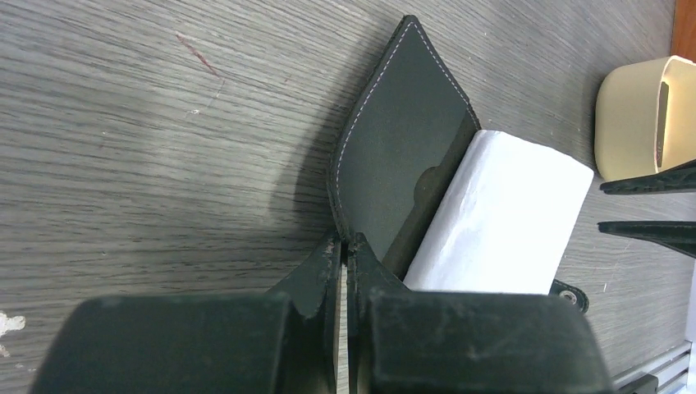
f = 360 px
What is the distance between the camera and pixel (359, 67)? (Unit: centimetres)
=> From the viewpoint of this photo, pixel (359, 67) is 15.3 cm away.
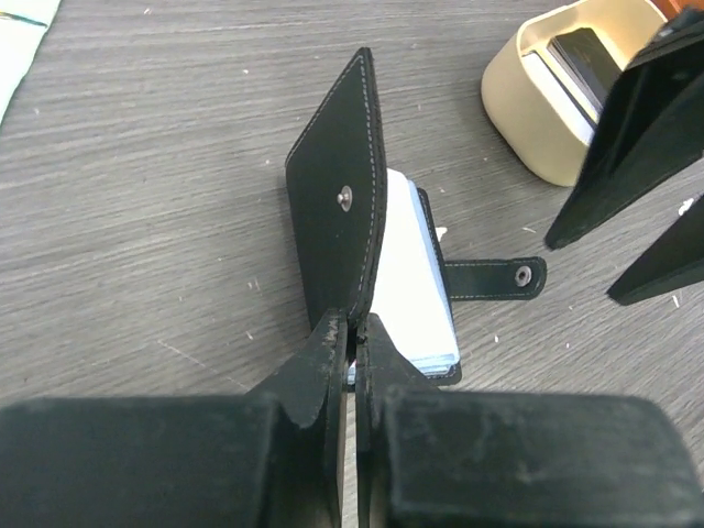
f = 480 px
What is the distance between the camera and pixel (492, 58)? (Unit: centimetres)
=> From the viewpoint of this photo, pixel (492, 58) is 32.7 cm away.
